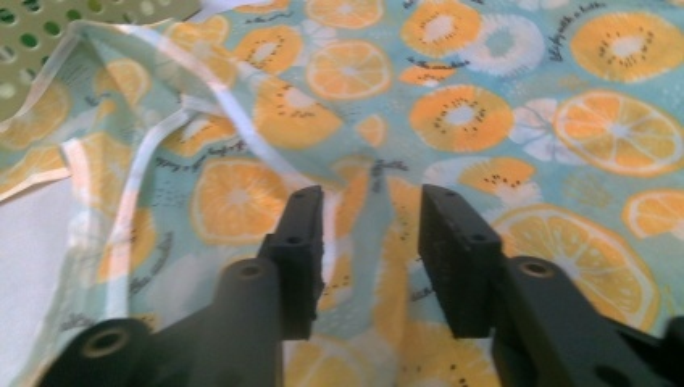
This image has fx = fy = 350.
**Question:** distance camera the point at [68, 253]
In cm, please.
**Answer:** approx. 15.5 centimeters

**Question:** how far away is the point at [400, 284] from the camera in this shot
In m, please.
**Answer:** approx. 0.124 meters

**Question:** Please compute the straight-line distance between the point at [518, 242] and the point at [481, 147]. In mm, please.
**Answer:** approx. 47 millimeters

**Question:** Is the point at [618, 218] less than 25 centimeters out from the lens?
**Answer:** yes

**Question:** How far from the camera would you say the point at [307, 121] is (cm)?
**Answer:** approx. 17.5 centimeters

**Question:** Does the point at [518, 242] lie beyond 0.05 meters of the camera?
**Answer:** yes

